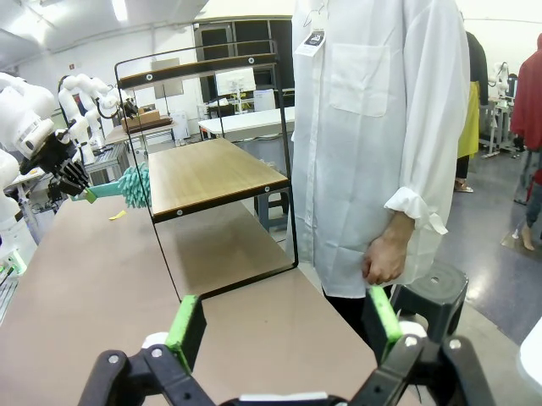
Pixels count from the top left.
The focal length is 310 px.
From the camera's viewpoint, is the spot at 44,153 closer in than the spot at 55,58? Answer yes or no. yes
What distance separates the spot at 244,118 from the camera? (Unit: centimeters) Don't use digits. two hundred sixteen centimetres
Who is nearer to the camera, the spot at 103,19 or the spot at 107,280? the spot at 107,280
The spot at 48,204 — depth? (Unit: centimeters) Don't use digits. two hundred sixteen centimetres
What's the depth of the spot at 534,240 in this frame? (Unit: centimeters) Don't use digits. one hundred fifty-two centimetres
